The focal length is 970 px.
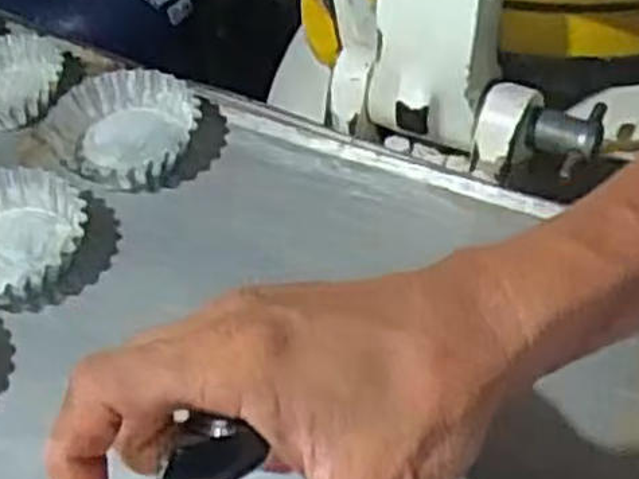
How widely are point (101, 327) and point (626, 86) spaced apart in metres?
0.44

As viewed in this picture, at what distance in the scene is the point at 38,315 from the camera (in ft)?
1.87

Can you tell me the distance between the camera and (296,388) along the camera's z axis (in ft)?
0.90

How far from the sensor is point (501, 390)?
29.0 cm

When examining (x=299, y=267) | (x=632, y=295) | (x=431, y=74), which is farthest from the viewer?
(x=431, y=74)

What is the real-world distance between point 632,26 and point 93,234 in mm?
395

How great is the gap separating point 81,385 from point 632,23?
525mm

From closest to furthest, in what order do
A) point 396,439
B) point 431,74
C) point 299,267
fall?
point 396,439 → point 299,267 → point 431,74

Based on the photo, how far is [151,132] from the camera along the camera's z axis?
0.67 m

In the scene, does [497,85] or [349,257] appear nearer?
[349,257]

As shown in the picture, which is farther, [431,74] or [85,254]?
[431,74]

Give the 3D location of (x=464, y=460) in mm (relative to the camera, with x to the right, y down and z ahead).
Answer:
(42, 64, 286)

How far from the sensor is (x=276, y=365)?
0.901ft

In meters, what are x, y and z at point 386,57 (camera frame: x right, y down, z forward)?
(0.046, -0.126, 0.666)

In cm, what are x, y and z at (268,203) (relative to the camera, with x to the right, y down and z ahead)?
(-3.2, -2.3, 61.3)

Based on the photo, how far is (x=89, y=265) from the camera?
0.59 meters

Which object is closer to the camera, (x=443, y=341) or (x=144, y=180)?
(x=443, y=341)

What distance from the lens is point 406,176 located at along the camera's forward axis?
0.61 m

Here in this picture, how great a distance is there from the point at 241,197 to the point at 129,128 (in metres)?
0.11

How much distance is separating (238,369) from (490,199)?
35.0 centimetres

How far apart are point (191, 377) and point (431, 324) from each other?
73 mm

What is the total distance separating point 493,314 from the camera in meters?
0.30

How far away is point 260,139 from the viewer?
0.66 meters
